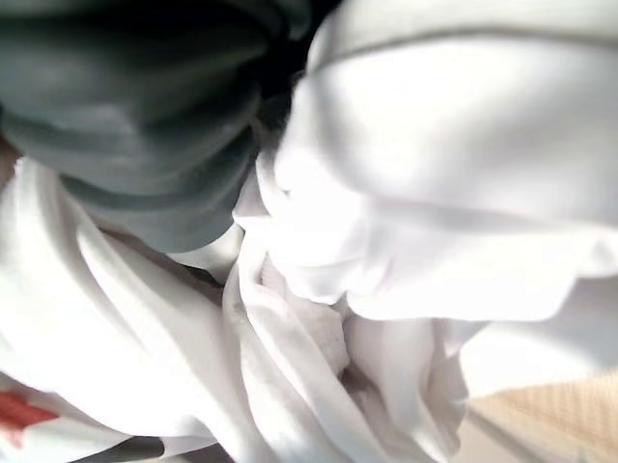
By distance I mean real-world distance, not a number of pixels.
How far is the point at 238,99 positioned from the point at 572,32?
0.056m

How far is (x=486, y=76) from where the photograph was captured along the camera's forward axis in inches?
1.98

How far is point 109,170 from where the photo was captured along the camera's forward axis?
0.200ft

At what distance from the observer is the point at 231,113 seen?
0.062 metres

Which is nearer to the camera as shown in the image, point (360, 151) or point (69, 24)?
point (69, 24)

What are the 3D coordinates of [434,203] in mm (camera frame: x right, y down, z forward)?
(29, -9, 63)

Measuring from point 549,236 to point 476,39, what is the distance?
3.9 centimetres

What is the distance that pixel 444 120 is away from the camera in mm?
55

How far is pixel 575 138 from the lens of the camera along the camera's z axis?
0.166 feet

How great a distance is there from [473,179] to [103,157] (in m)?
0.070

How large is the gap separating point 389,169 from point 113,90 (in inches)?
1.97

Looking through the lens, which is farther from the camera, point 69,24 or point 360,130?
point 360,130

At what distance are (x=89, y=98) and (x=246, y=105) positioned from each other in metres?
0.028

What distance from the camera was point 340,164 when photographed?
0.213 ft

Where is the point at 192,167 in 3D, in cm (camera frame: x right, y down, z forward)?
(-2.2, -1.7, 6.6)

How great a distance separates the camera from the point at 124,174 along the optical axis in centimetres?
6.2

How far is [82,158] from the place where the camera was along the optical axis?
0.058m

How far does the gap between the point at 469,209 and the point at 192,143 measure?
5.7 centimetres

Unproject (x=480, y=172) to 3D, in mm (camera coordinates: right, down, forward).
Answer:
(34, -14, 57)

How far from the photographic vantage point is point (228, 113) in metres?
0.062
